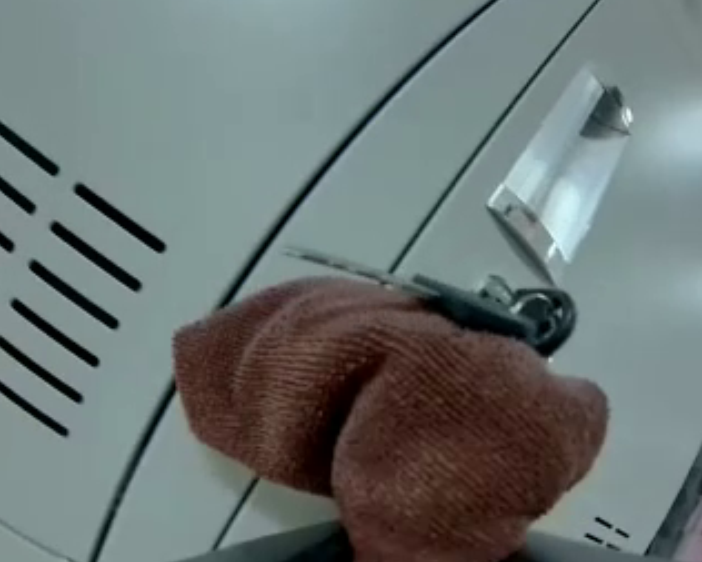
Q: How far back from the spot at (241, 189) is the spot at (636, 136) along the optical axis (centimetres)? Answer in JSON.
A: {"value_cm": 4.7}
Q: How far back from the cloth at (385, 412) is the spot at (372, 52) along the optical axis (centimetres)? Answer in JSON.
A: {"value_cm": 3.8}
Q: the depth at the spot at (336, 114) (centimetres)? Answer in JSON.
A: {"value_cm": 9.5}
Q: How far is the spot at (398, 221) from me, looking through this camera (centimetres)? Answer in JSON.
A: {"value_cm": 9.9}
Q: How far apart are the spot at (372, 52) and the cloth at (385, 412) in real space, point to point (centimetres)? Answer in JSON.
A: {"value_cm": 10.4}
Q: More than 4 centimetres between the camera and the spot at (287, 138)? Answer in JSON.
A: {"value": true}
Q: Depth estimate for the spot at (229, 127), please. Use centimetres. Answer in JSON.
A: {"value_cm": 8.7}
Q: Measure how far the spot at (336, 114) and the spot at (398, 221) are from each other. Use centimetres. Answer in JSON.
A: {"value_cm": 3.6}
